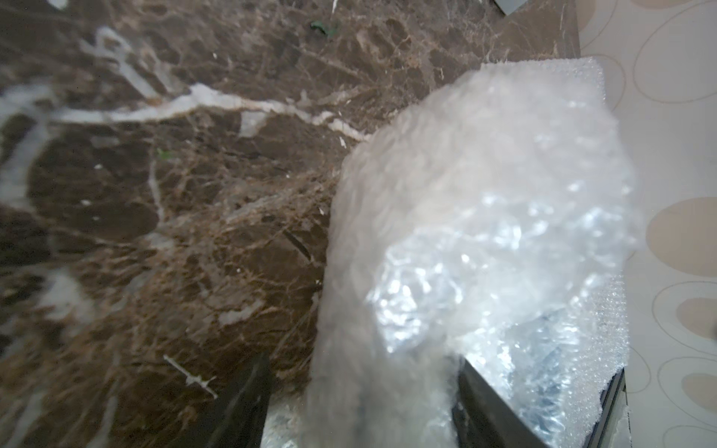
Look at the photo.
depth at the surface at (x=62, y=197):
2.7 inches
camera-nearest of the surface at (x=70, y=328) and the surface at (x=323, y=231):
The surface at (x=70, y=328)
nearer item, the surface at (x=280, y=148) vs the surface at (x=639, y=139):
The surface at (x=280, y=148)
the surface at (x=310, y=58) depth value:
4.5 inches
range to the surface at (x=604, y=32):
14.4 inches
